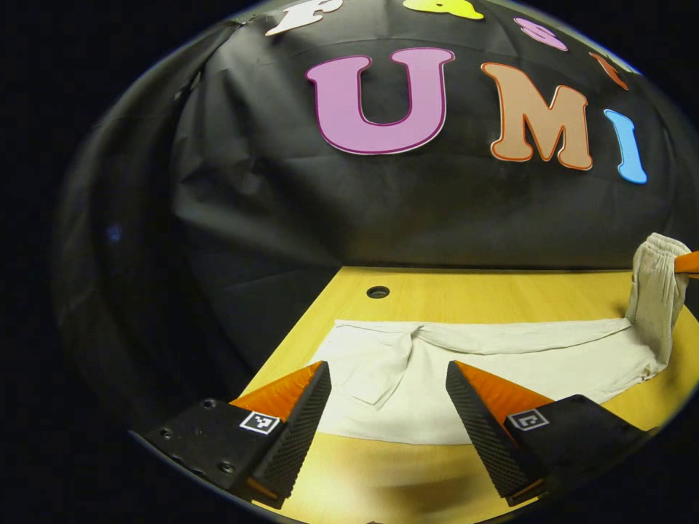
Q1. Give the depth of the point at x=447, y=259 relative to the camera.
A1. Approx. 54.3 centimeters

Q2. From where this photo was taken, how far away is the point at x=531, y=240?
A2. Approx. 44.9 centimeters

Q3. Next: depth of the point at x=430, y=267 minus depth of the point at x=396, y=125.
A3. Approx. 19.3 centimeters

Q4. For this image, determine the depth of the point at x=309, y=230.
A4. Approx. 59.3 centimeters

Q5. Tell me how far into the scene the point at x=301, y=365 sits, measured from the camera.
A5. Approx. 33.5 centimeters

Q6. The point at x=505, y=122 closer than 14 centimeters to the lens?
A6. No

